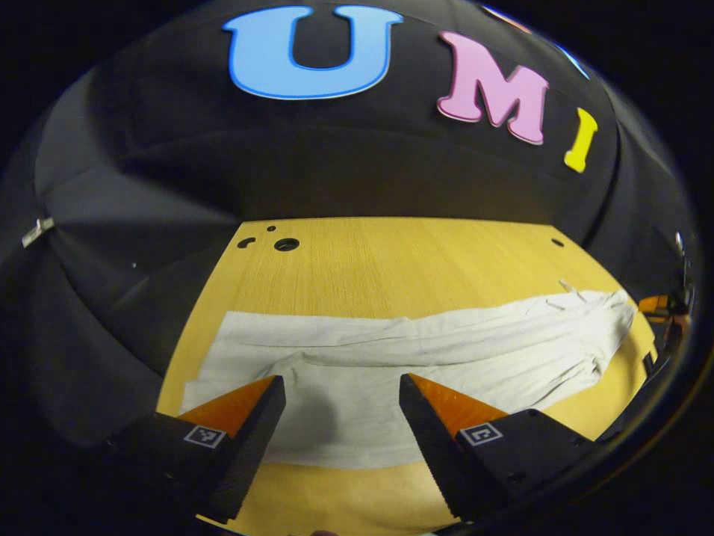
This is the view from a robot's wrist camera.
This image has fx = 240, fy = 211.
Roughly how much farther back than the point at (278, 361) is the point at (190, 252)?
1: 17.0 centimeters 2: 28.8 centimeters
2
Roughly how much farther back than the point at (365, 259) is the point at (505, 194)?
1: 3.4 centimeters 2: 12.6 centimeters 3: 1.8 centimeters 4: 6.6 centimeters
2
Roughly how much farther back than the point at (236, 396) is the point at (383, 116)?
1: 8.3 centimeters 2: 56.3 centimeters 3: 15.7 centimeters 4: 29.7 centimeters
4
Report the depth value at the wooden table located at (400, 261).
1: 21.5 centimeters 2: 46.4 centimeters
2
